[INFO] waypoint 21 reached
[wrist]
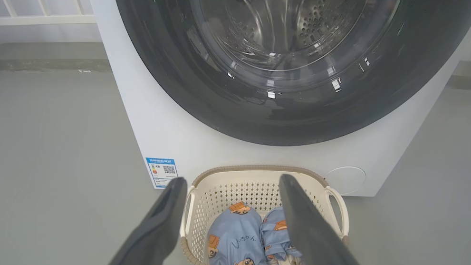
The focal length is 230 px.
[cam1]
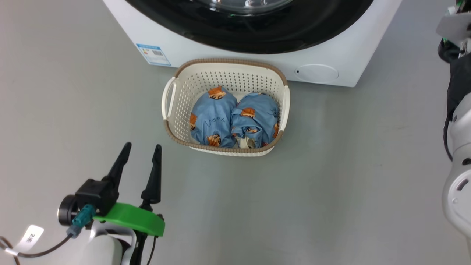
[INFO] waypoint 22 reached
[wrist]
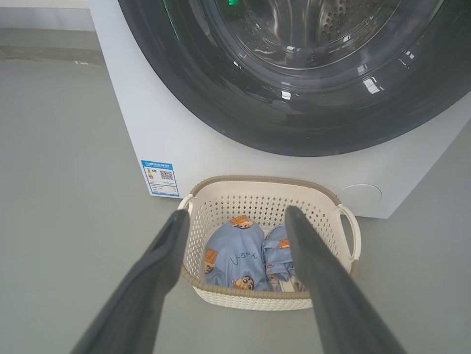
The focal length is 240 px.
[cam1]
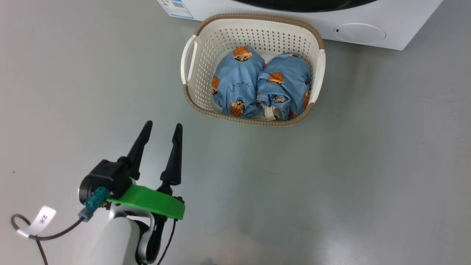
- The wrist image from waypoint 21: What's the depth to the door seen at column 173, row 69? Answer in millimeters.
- Depth: 374 mm.
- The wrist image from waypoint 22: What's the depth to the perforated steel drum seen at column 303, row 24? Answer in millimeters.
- Looks like 340 mm.
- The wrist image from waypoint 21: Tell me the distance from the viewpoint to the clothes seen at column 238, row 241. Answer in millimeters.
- Looks like 458 mm.
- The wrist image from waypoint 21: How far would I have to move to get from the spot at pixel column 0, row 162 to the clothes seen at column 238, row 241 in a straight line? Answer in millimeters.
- Best guess: 786 mm.
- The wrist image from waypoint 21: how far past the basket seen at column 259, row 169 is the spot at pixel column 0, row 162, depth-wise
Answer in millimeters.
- It's 183 mm deeper.
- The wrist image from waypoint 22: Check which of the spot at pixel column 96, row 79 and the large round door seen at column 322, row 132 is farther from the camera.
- I think the spot at pixel column 96, row 79.
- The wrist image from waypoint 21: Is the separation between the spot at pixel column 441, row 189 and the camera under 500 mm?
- no
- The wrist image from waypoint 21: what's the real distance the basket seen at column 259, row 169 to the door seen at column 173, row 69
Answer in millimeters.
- I get 282 mm.
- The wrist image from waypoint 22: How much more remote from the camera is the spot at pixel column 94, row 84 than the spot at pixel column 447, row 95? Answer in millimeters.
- Depth difference is 691 mm.
